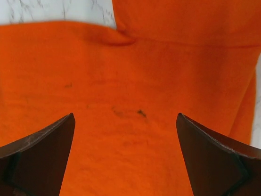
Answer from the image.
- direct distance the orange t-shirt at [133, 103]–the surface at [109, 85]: 0.037 m
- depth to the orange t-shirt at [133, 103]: 0.234 m
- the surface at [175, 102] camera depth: 0.220 m
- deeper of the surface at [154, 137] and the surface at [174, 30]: the surface at [154, 137]
